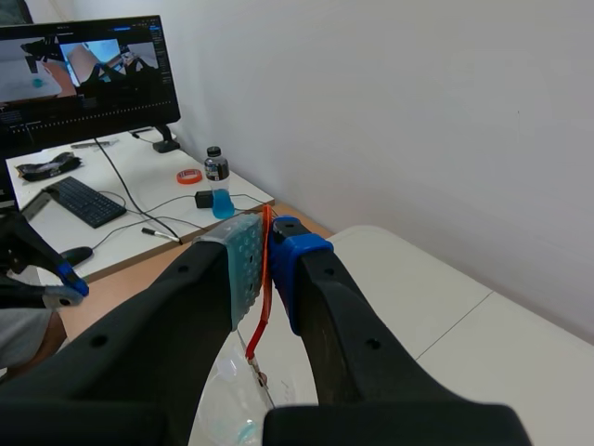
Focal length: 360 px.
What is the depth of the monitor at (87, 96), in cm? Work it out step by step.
Physical size ≈ 37.2 cm
Edges: (82, 22), (90, 137)
Apparent size = √((90 - 82)² + (137 - 22)²) = 115 px
Depth = focal length · physical size / apparent size = 360 · 37.2 / 115 = 116.5 cm
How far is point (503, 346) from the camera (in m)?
0.486
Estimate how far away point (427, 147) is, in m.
0.721
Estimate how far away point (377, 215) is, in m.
0.910
